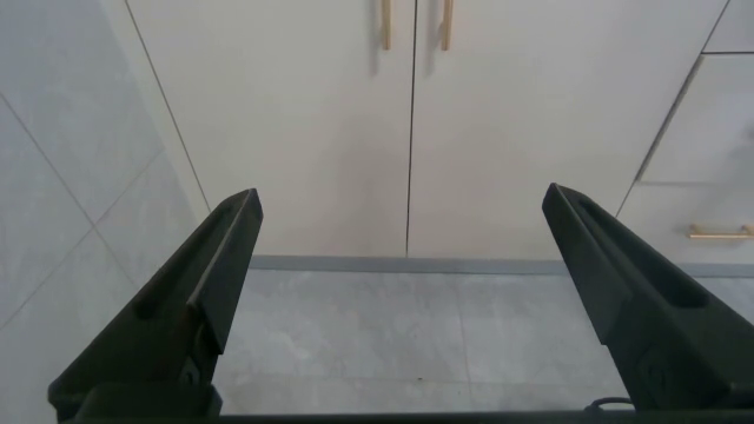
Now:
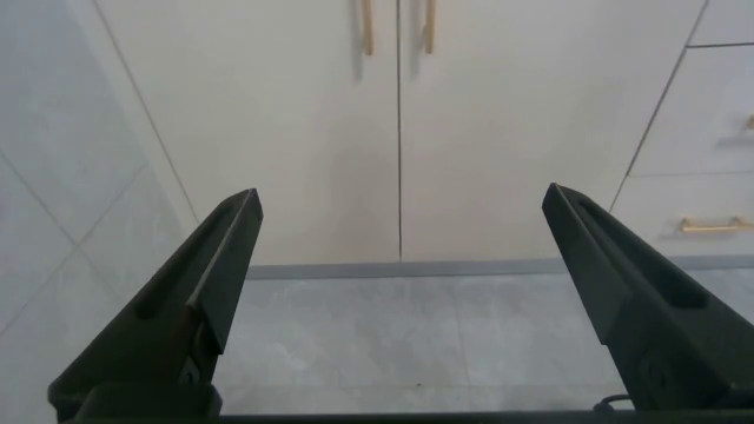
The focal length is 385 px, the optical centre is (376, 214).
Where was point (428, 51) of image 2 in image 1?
[443, 48]
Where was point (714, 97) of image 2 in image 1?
[728, 104]
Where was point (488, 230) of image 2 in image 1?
[495, 229]
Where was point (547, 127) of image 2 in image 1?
[558, 128]
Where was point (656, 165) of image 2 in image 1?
[666, 170]
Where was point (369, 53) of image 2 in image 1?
[385, 48]
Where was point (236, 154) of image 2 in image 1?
[249, 144]
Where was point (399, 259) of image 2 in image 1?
[406, 254]
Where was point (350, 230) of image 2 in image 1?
[358, 223]
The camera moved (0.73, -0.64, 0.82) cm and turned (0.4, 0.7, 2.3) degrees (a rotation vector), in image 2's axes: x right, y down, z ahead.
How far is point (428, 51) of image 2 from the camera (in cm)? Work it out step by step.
Same point in image 1: (443, 48)
Lens distortion: small
With the camera's turn undone = (443, 48) rotated by (-0.4, -0.7, -2.3) degrees = (431, 49)
Disparity in x = 431 - 428 = 3 px, too small to triangulate
Estimated depth ≈ 55.2 cm
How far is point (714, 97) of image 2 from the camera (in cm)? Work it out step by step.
Same point in image 1: (728, 104)
Lens distortion: small
With the camera's turn undone = (728, 104) rotated by (-0.4, -0.7, -2.3) degrees = (714, 94)
Disparity in y = 94 - 97 = -3 px, too small to triangulate
Estimated depth ≈ 62.2 cm
